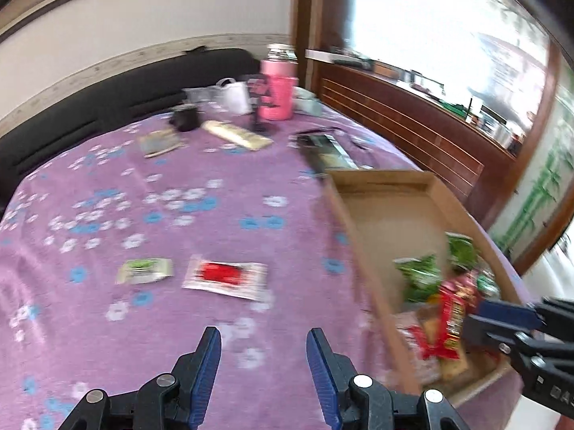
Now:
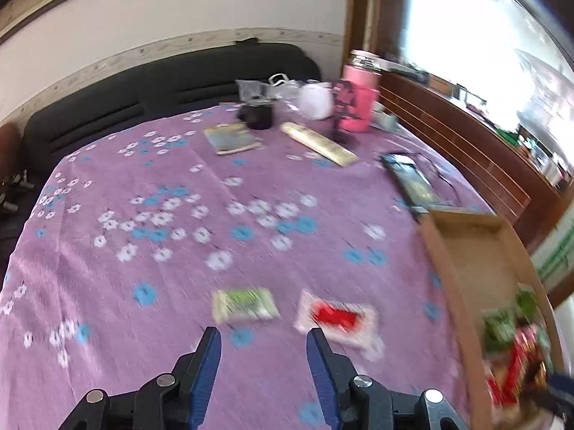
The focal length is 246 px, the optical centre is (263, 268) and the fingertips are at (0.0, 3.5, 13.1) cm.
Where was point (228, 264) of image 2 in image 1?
[139, 243]
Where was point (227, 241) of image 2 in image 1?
[141, 225]
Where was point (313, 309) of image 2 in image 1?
[200, 270]
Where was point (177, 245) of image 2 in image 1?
[103, 234]
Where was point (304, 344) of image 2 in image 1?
[192, 300]
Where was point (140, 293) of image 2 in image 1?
[75, 275]
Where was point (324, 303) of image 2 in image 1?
[211, 264]
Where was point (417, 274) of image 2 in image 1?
[318, 233]
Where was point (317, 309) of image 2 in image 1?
[204, 270]
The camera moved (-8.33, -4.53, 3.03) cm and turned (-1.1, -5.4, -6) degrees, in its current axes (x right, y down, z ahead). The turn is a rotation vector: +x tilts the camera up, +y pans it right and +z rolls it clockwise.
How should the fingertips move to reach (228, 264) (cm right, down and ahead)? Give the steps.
In image 1: (139, 243)
Lens distortion: too large to triangulate
Depth: about 25.0 cm
Right of the camera = (x - centre x) * depth / focal length = (228 - 263) * 25.0 / 246 = -3.6 cm
Down from the camera = (y - centre y) * depth / focal length = (264 - 268) * 25.0 / 246 = -0.4 cm
From the fingertips = (right, down, depth) - fingertips = (-3.6, -0.4, 25.0) - (0.0, 3.5, 13.1) = (-3.6, -3.9, 11.9) cm
If I closed now, would that point be between the fingertips? no
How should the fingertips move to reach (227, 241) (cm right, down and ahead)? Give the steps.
In image 1: (141, 225)
Lens distortion: too large to triangulate
Depth: about 26.8 cm
Right of the camera = (x - centre x) * depth / focal length = (227 - 263) * 26.8 / 246 = -3.9 cm
Down from the camera = (y - centre y) * depth / focal length = (241 - 268) * 26.8 / 246 = -2.9 cm
From the fingertips = (right, down, depth) - fingertips = (-3.9, -2.9, 26.8) - (0.0, 3.5, 13.1) = (-3.9, -6.4, 13.7) cm
If I closed now, would that point be between the fingertips? no
